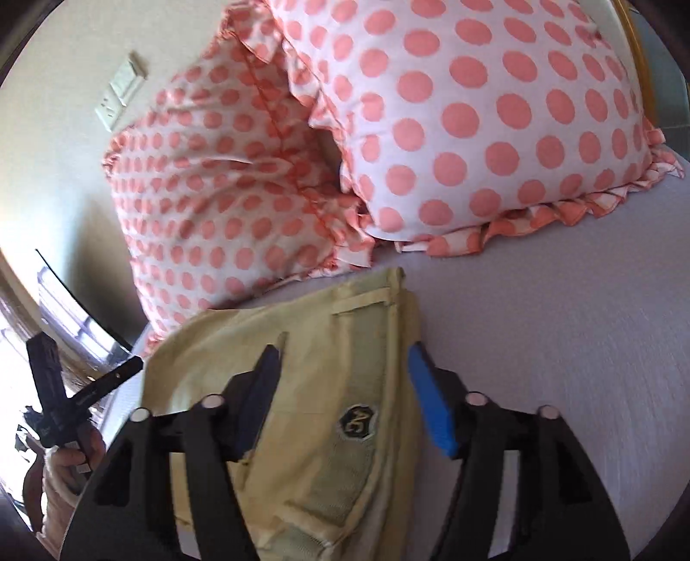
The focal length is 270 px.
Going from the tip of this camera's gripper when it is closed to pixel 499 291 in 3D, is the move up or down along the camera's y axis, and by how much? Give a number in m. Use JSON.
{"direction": "up", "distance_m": 0.029}

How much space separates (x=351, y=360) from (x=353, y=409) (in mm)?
34

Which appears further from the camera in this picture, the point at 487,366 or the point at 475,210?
the point at 475,210

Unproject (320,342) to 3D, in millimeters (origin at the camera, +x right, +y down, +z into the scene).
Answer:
(-18, 46, 193)

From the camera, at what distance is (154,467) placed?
4.6 centimetres

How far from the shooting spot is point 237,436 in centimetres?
6.2

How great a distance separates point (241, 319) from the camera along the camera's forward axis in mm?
250

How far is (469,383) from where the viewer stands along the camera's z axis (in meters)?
0.142

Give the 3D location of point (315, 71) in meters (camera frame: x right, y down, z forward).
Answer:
(-0.033, -0.231, 0.226)

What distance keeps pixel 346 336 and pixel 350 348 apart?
0.011 metres

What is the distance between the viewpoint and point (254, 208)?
322 mm

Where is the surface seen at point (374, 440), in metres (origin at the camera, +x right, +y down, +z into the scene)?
(0.017, 0.089, 0.129)

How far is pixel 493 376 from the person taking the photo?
5.36 inches

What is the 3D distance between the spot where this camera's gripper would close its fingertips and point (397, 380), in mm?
40

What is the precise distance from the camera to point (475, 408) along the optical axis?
0.069m

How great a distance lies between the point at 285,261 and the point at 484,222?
219 millimetres

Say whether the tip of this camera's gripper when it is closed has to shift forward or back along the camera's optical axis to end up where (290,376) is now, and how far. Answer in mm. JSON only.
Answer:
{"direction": "forward", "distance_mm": 57}

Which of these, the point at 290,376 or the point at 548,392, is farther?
the point at 290,376

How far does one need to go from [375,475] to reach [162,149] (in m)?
0.460

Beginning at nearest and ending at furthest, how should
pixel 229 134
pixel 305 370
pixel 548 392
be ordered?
pixel 548 392 → pixel 305 370 → pixel 229 134

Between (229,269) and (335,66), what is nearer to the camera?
(335,66)

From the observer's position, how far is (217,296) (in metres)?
0.339

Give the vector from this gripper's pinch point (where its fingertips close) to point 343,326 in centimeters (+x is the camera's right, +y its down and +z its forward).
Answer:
(-0.2, -0.4, 6.1)

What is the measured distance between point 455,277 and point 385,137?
0.429ft

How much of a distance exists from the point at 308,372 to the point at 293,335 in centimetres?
3.9

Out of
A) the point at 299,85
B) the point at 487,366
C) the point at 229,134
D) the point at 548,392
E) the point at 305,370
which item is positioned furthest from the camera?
the point at 229,134

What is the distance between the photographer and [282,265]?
1.015ft
